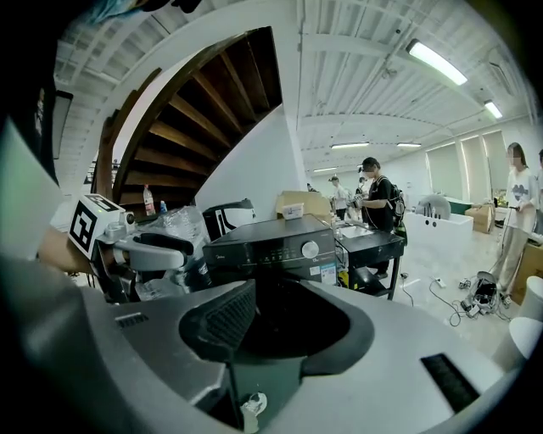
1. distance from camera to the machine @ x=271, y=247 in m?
0.49 m
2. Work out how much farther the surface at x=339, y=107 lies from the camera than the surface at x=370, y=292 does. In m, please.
0.88 m
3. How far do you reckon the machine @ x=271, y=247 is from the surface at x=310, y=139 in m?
3.66 m
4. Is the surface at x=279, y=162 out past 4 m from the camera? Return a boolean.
false
